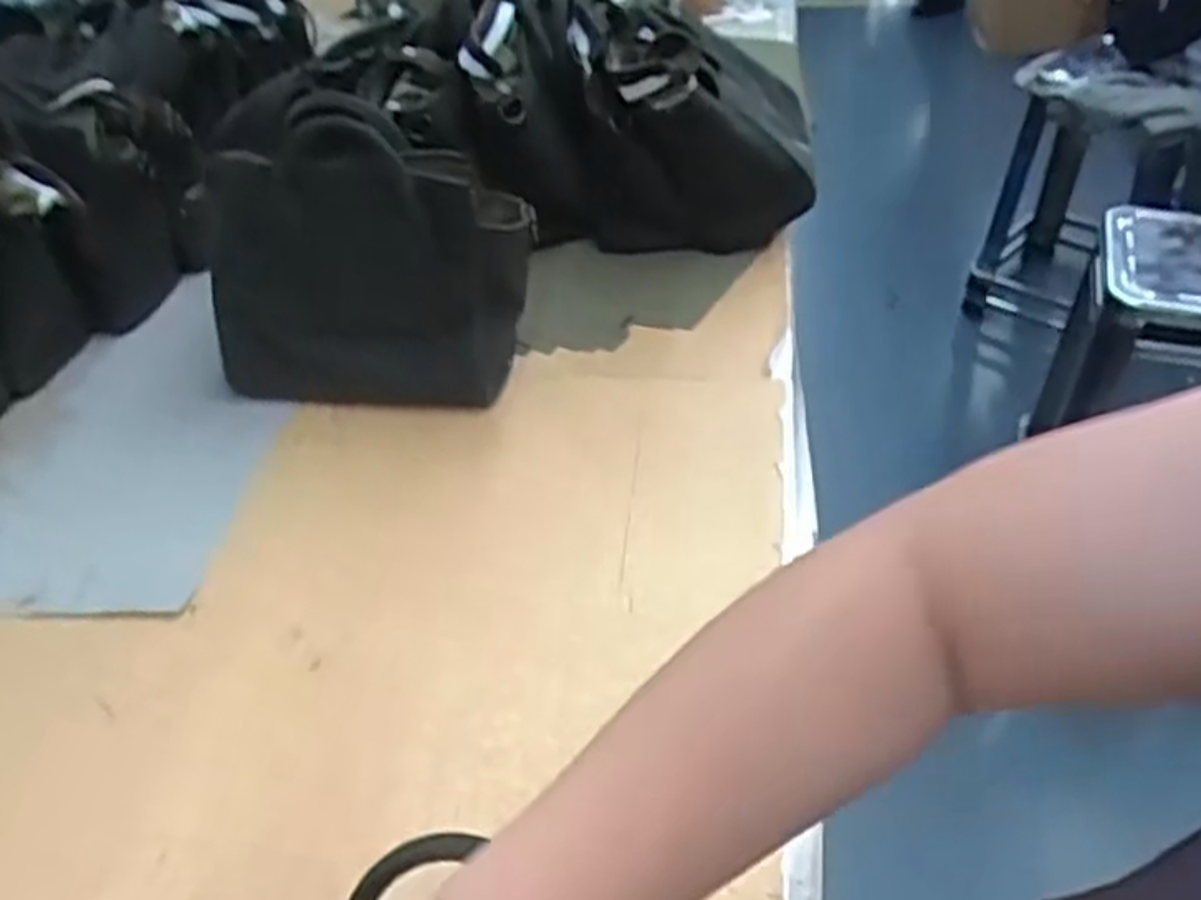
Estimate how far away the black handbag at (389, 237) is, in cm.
85.1
